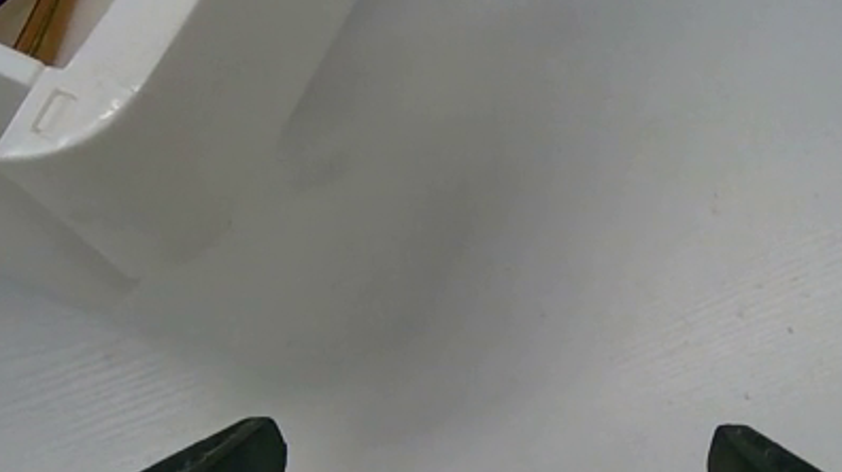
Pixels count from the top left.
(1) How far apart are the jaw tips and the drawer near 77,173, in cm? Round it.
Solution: The gap is 9 centimetres.
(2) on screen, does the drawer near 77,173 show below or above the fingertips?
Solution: In the photo, the drawer near 77,173 is above the fingertips.
